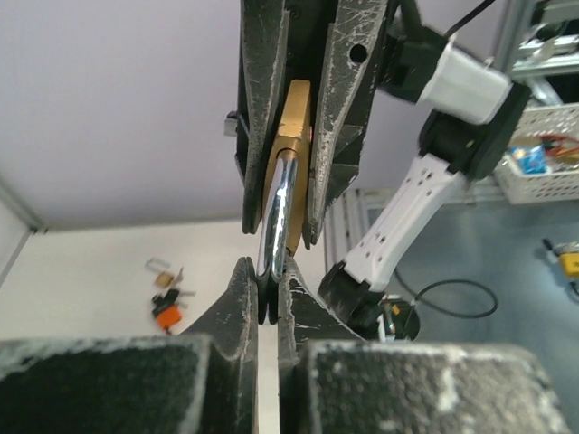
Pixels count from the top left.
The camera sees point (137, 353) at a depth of 3 centimetres.
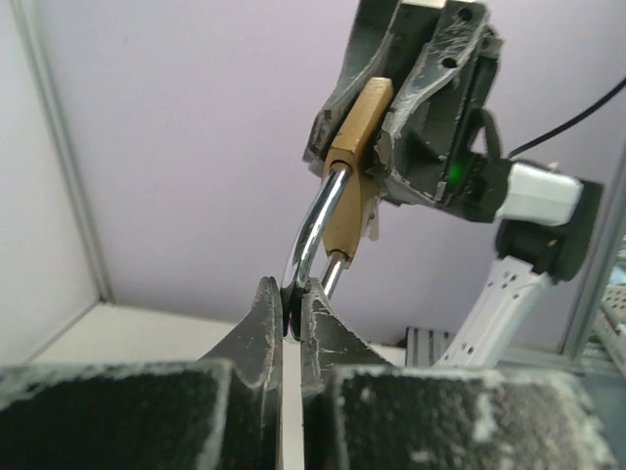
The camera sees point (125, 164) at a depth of 85 centimetres.
